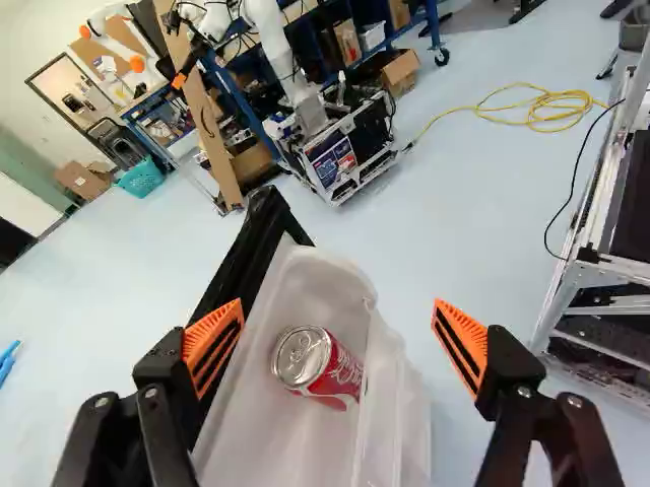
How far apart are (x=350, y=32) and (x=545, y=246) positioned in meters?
1.97

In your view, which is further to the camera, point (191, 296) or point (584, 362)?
point (191, 296)

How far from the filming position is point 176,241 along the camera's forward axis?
216.1cm

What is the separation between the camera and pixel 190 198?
2.68 metres

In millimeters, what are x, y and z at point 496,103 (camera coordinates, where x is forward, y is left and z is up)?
(1556, -1047, 979)

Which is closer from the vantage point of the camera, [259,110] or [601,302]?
[601,302]

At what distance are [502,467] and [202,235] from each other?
7.504 ft

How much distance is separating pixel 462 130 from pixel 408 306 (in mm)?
1250

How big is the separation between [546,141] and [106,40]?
16.293 ft

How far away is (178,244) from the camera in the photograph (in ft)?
6.96

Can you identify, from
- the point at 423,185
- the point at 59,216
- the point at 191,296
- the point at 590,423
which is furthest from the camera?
the point at 59,216

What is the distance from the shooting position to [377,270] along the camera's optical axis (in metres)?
1.13

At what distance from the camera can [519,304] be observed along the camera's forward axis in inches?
32.79

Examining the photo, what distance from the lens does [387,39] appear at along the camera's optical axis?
1.97 m

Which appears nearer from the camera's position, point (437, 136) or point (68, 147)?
point (437, 136)

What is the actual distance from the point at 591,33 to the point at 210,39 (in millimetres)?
2559

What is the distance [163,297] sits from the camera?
170.4 cm

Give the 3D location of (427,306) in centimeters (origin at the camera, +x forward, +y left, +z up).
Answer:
(94.0, -35.6, -20.6)

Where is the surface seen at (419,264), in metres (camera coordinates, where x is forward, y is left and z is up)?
(1.067, -0.372, -0.046)

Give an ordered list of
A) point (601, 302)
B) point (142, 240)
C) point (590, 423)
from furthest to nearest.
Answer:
point (142, 240) > point (601, 302) > point (590, 423)

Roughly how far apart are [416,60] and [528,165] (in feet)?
5.08

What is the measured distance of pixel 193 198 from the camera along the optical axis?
264.2 centimetres

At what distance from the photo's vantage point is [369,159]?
55.85 inches
